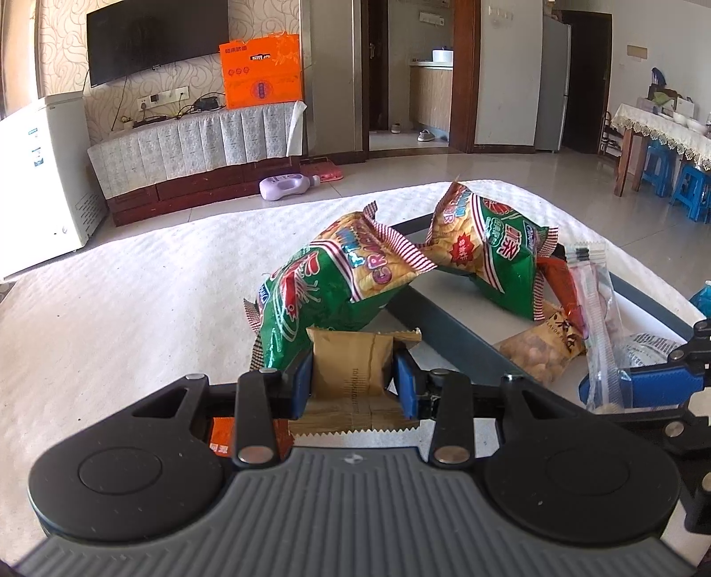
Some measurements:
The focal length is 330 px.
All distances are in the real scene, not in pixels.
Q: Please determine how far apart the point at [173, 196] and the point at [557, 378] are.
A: Close to 192.1cm.
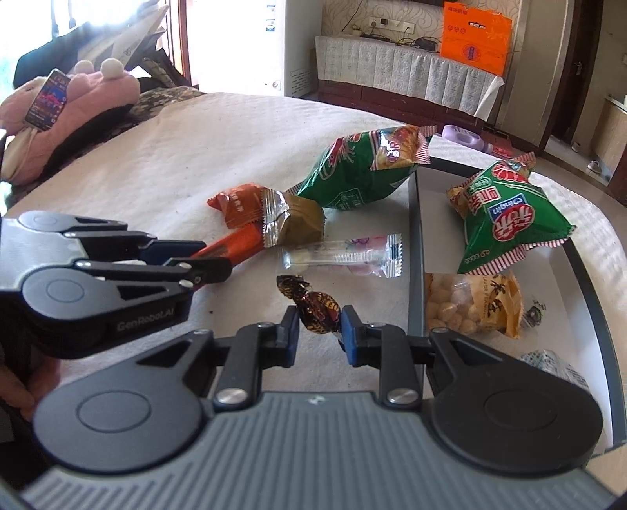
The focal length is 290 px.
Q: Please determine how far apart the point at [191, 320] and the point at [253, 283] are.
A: Close to 5.6cm.
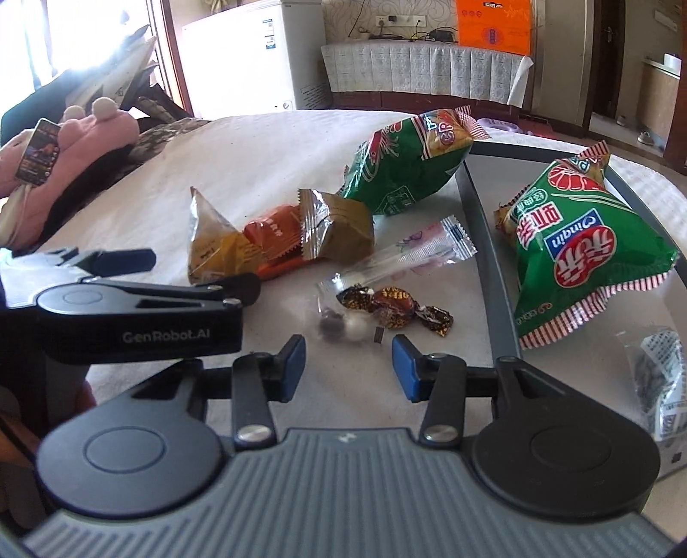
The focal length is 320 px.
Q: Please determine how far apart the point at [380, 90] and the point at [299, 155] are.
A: Close to 165.3cm.
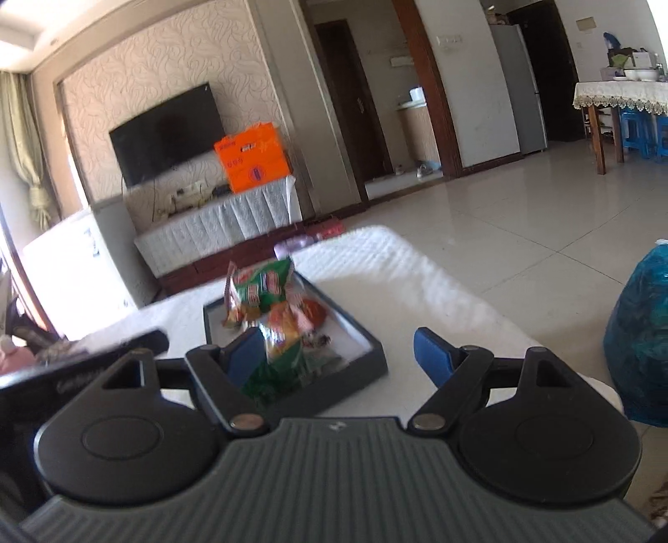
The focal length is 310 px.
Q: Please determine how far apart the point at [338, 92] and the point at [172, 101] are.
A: Close to 212.7cm.
